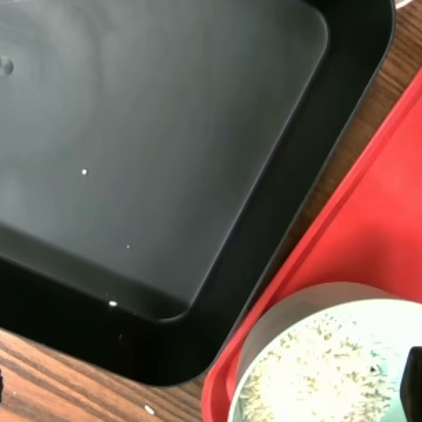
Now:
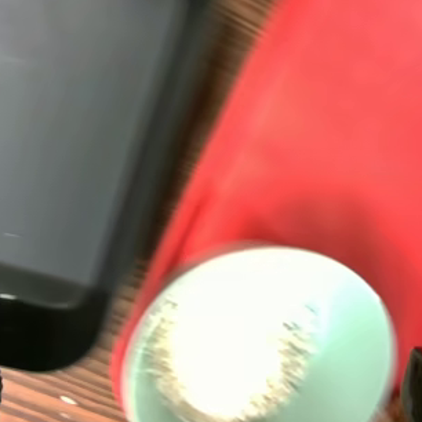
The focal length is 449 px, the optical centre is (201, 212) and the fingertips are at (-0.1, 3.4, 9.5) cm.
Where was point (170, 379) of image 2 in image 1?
[258, 407]
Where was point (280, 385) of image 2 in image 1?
out of view
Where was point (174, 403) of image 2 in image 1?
out of view
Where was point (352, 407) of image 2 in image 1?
out of view
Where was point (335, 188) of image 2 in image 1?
out of view
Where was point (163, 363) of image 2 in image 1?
[254, 390]
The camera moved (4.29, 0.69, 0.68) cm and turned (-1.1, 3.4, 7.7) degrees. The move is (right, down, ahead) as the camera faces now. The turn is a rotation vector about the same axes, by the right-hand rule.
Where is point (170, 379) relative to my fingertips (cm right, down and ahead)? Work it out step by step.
In image 1: (258, 407)
Lens distortion: small
Without the rotation = (258, 407) rotated by (1.1, -3.4, -7.7) degrees = (255, 388)
Disparity in x = 255 - 170 = 85 px
Pixels from centre = 255 - 201 = 54 px
Depth = (focal length * move right - pixels from centre * move ahead) / disparity = (449 * 4.29 - 54 * 0.68) / 85 = (1926.21 - 36.72) / 85 = 1889.49 / 85 = 22.2 cm
Right of the camera = (x - centre x) * depth / focal length = (170 - 201) * 22.2 / 449 = -1.5 cm
Down from the camera = (y - centre y) * depth / focal length = (379 - 212) * 22.2 / 449 = 8.3 cm
Offset = (right, down, depth) - fingertips = (-1.5, 8.3, 22.2) - (-0.1, 3.4, 9.5) = (-1.4, 4.9, 12.7) cm
Between the fingers? no
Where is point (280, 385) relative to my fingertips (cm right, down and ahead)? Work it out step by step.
In image 1: out of view, so can't triangulate
Depth by eye ≈ 24.1 cm
Right of the camera = (x - centre x) * depth / focal length = (280 - 201) * 24.1 / 449 = 4.2 cm
Down from the camera = (y - centre y) * depth / focal length = (385 - 212) * 24.1 / 449 = 9.3 cm
Offset = (right, down, depth) - fingertips = (4.2, 9.3, 24.1) - (-0.1, 3.4, 9.5) = (4.3, 5.9, 14.6) cm
Between the fingers? no
